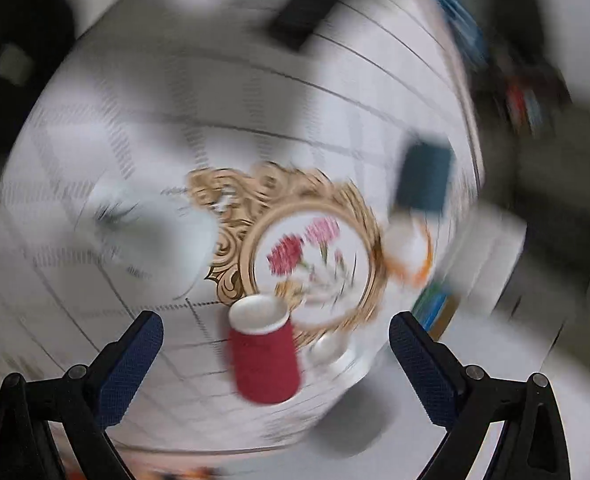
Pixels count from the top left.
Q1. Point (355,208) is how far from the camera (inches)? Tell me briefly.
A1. 13.2in or so.

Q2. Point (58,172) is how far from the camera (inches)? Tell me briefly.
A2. 6.0in or so.

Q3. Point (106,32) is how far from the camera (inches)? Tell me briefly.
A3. 5.0in or so.

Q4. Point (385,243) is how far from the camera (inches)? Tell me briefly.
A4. 14.7in or so.

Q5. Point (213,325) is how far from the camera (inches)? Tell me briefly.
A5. 11.7in or so.

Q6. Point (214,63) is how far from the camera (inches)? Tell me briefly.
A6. 7.3in or so.

